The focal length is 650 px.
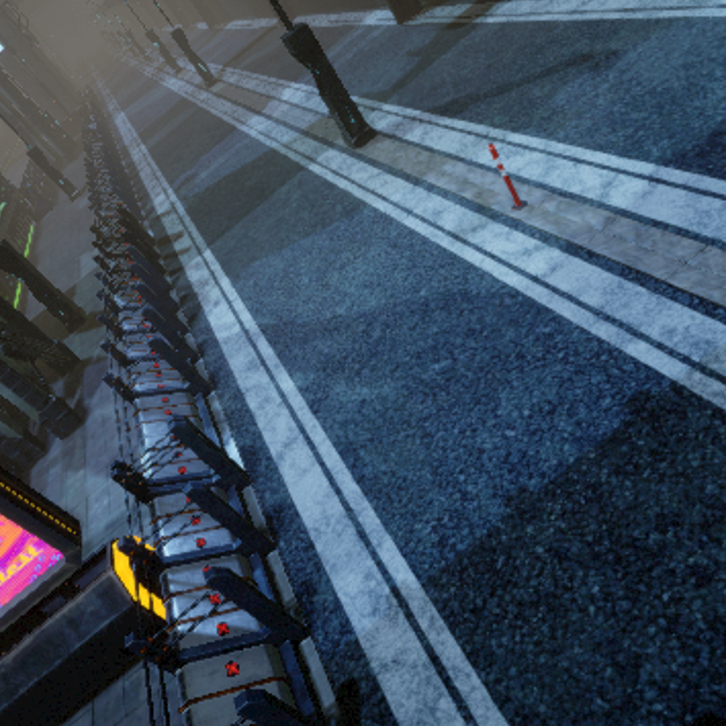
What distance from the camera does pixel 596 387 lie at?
6.10 metres

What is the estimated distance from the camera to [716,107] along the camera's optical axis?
8.05 meters

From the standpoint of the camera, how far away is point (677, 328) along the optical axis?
19.9 ft

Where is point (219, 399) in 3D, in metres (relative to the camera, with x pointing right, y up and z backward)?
(-2.14, -0.56, -9.68)

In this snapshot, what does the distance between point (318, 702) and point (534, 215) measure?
6218mm

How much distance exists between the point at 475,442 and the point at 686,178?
3902 mm

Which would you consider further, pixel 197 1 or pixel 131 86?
pixel 131 86

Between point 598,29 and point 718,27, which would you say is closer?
point 718,27

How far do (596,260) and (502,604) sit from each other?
159 inches

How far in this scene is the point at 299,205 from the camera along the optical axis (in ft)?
43.6

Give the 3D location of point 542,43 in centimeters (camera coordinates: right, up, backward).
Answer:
(325, 577, -1215)

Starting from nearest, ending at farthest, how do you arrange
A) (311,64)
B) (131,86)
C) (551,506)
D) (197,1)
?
(551,506), (311,64), (197,1), (131,86)

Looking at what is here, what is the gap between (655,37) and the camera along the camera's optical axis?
1003 centimetres

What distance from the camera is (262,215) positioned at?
46.1ft

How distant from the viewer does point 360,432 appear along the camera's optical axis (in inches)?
293

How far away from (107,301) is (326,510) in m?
7.50

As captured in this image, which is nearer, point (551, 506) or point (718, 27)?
point (551, 506)

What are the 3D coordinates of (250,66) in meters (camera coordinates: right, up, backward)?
(-4.54, 11.86, -26.53)

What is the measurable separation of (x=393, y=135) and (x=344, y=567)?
31.2ft

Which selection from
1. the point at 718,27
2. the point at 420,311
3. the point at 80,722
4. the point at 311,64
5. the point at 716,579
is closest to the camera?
the point at 716,579

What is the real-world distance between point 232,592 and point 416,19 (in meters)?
16.9

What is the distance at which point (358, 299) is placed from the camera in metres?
9.49

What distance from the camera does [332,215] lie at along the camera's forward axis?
39.5ft
